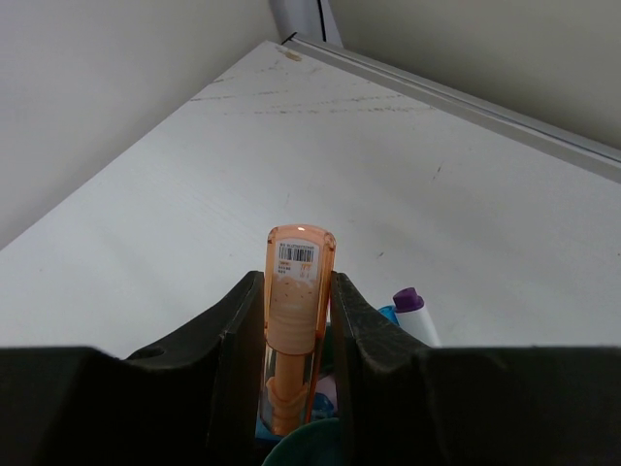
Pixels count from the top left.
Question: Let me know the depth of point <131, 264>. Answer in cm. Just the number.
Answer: 34.2

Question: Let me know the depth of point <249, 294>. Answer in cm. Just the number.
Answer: 11.5

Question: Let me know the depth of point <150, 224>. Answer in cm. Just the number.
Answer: 36.4

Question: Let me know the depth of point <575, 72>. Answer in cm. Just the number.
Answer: 30.9

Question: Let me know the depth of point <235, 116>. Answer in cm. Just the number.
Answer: 42.3

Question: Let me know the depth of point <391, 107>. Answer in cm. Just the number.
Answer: 38.4

